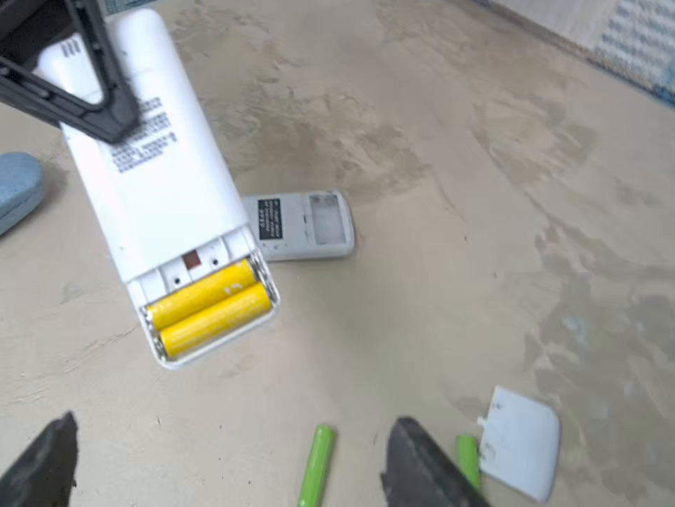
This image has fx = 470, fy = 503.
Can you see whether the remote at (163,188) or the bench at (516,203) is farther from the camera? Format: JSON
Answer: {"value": "bench"}
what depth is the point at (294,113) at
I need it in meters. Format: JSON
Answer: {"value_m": 0.456}
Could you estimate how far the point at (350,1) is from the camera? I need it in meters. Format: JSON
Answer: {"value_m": 0.589}
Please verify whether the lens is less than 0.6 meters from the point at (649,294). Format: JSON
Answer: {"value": true}
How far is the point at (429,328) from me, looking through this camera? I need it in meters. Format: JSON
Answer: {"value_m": 0.342}
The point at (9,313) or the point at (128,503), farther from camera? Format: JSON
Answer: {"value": "point at (9,313)"}
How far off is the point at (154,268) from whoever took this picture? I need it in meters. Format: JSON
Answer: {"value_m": 0.171}
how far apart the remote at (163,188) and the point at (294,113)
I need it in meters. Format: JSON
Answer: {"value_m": 0.305}
